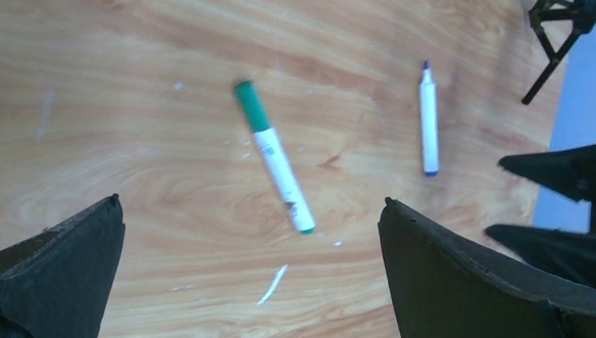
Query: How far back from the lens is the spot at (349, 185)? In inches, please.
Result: It's about 14 in away.
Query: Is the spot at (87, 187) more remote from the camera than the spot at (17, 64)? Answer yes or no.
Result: Yes.
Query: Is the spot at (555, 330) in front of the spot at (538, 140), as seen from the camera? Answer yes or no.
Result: Yes.
